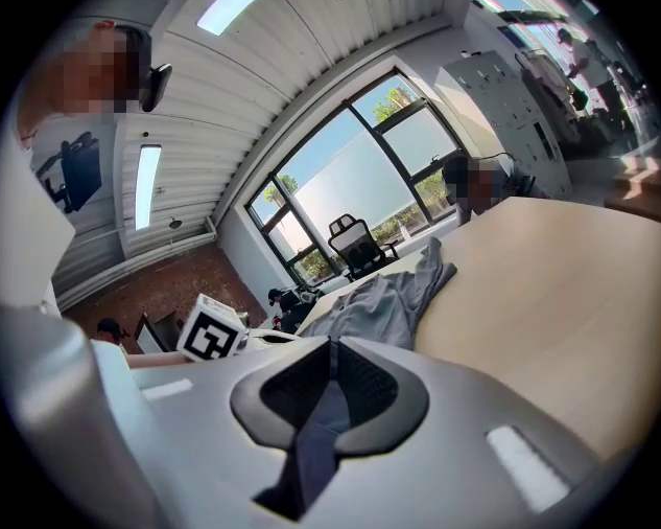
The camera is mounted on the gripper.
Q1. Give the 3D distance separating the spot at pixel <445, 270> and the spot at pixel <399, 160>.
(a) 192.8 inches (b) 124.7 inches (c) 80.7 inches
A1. (c)

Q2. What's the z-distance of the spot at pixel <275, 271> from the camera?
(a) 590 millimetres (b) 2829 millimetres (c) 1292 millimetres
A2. (b)

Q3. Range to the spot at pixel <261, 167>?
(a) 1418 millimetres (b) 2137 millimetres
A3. (b)

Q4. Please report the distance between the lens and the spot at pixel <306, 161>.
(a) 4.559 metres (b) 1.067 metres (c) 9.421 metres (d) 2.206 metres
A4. (d)

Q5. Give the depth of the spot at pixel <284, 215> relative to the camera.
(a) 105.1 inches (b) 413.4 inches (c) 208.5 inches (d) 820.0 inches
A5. (a)

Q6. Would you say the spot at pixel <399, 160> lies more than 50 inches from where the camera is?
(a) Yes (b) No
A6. (a)

